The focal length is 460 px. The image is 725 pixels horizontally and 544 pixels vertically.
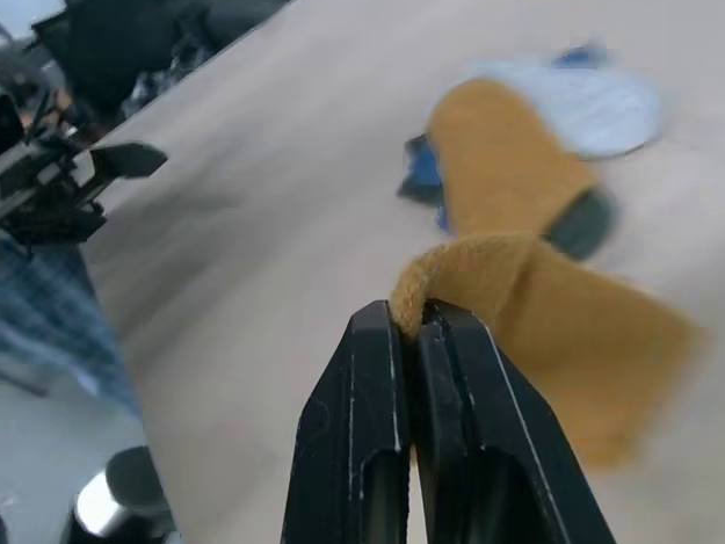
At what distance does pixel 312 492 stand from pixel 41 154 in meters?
0.38

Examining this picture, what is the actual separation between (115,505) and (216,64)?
0.67 meters

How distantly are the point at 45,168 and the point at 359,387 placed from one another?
367mm

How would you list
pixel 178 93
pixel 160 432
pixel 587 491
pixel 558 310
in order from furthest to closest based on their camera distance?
pixel 178 93 > pixel 160 432 > pixel 558 310 > pixel 587 491

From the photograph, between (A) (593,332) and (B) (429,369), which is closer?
(B) (429,369)

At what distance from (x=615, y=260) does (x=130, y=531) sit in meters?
0.47

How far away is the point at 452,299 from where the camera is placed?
9.7 centimetres

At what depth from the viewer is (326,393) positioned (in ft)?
0.22

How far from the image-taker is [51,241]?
0.35m

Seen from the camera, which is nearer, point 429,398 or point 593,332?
point 429,398

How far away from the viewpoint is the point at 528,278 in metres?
0.10

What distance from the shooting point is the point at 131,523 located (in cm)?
42.8

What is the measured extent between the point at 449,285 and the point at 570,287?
35 mm

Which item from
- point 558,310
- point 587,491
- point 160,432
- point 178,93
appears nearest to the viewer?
point 587,491

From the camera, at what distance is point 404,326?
0.08 metres

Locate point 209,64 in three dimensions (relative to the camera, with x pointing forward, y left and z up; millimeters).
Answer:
(788, 267, 362)

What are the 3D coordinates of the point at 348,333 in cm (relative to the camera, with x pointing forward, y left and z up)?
(7.5, 0.2, -1.0)

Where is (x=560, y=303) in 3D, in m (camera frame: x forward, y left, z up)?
(0.110, -0.048, -0.008)

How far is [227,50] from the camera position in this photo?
2.596ft

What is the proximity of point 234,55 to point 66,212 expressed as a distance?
52.9 cm

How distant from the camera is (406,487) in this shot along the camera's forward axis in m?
0.06

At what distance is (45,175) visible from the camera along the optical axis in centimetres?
33.3

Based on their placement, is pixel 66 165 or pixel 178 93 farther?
pixel 178 93
